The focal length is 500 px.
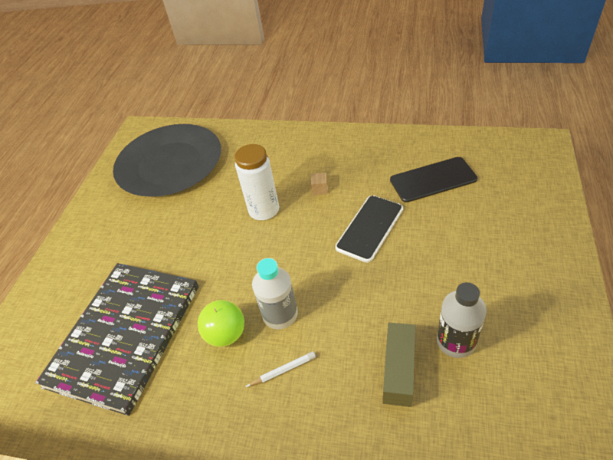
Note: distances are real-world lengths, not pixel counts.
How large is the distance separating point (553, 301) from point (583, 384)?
13.5cm

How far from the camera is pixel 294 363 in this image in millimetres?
751

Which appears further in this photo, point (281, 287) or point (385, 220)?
point (385, 220)

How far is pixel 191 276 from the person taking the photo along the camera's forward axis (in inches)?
35.13

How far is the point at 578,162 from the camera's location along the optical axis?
1.825 metres

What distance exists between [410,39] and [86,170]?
1.656m

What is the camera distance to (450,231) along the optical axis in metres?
0.896

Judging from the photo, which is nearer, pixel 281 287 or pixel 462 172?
pixel 281 287

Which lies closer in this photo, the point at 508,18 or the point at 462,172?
the point at 462,172

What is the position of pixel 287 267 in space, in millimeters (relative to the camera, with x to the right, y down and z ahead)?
(-33, 67, 882)

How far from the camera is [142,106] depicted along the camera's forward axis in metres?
2.373

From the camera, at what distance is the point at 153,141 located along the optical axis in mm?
1149

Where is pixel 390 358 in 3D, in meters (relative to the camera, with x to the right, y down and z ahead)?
(0.118, 0.181, 0.705)

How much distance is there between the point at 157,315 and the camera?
82.1 cm

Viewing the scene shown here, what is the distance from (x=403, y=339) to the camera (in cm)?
72.2

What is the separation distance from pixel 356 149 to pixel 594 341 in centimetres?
56.9

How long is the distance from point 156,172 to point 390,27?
1944mm
